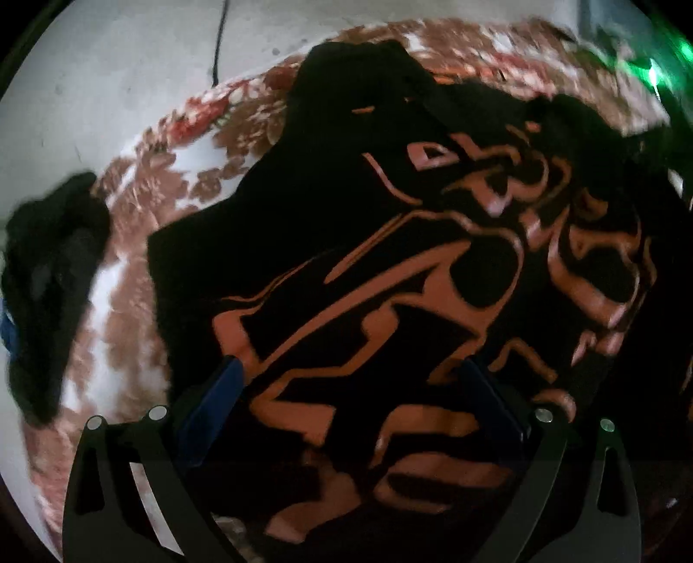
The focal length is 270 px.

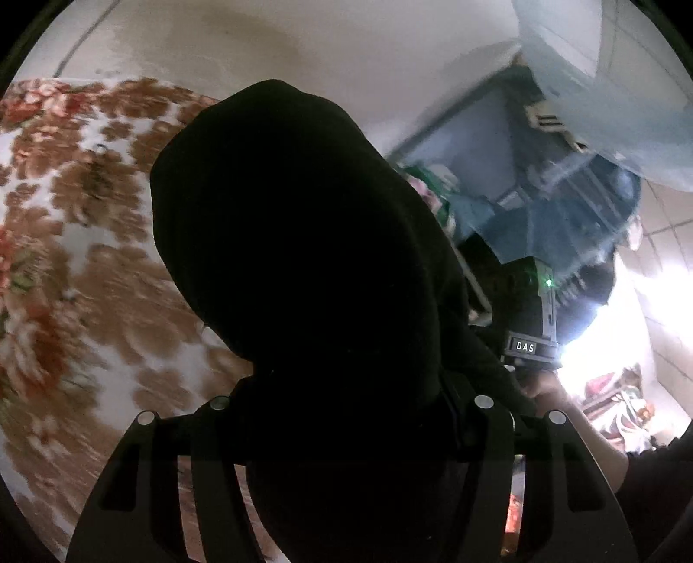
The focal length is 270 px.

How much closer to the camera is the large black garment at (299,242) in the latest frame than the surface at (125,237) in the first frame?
18.8 centimetres
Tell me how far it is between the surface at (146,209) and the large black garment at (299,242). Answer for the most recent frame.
44.8 centimetres
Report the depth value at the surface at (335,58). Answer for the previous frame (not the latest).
31.0 centimetres
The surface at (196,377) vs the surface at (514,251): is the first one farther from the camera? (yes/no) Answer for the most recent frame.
No
